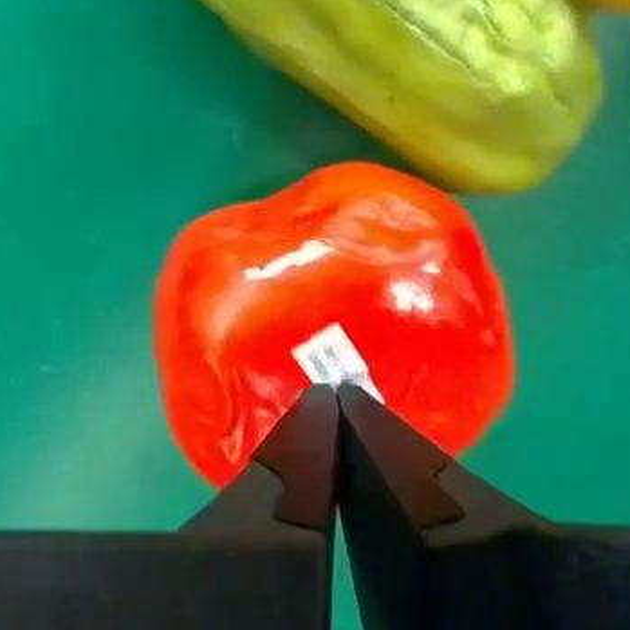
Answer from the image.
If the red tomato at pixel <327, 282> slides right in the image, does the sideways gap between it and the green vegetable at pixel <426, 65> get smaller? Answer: yes
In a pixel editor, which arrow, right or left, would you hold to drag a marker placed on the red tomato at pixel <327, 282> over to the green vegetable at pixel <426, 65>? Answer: right
